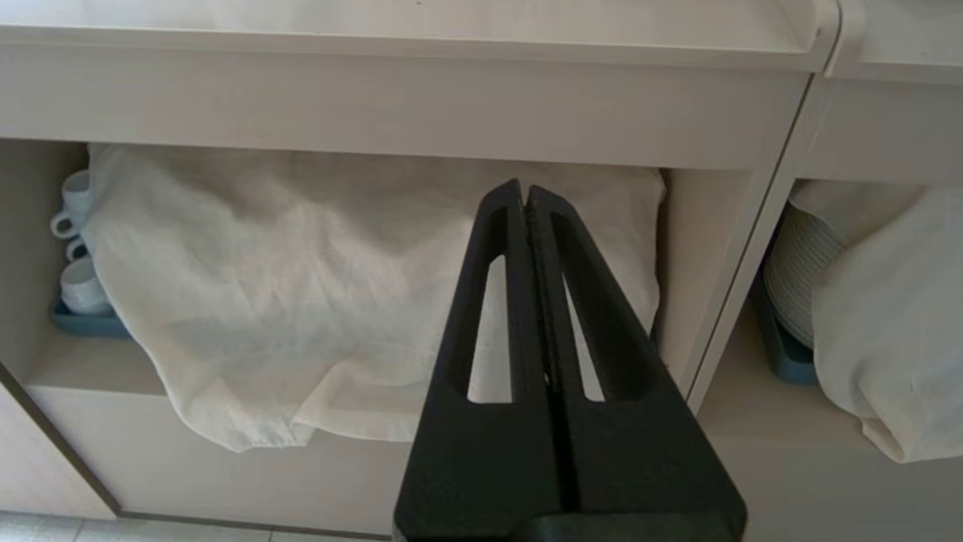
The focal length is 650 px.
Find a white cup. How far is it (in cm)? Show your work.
Pixel: (87, 302)
Edge pixels: (69, 263), (92, 315)
Apparent size = √((92 − 69)² + (315 − 263)²) = 57 px
Actual size ≈ 7.4 cm
Distance from the camera = focal length × actual size / apparent size = 650 × 7.4 / 57 = 84.4 cm
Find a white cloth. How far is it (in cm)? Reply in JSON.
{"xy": [278, 256], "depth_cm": 76.4}
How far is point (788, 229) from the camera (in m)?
0.813
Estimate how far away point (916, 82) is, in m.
0.436
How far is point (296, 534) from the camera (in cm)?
105.4
